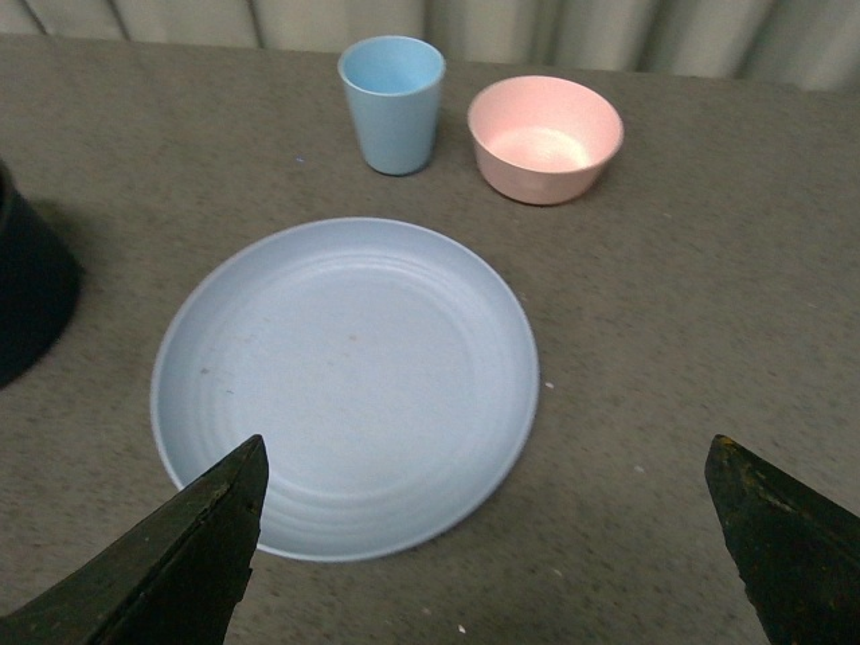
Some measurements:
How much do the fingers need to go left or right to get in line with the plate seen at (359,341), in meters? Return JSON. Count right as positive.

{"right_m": -0.054}

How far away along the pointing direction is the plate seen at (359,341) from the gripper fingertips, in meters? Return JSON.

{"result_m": 0.218}

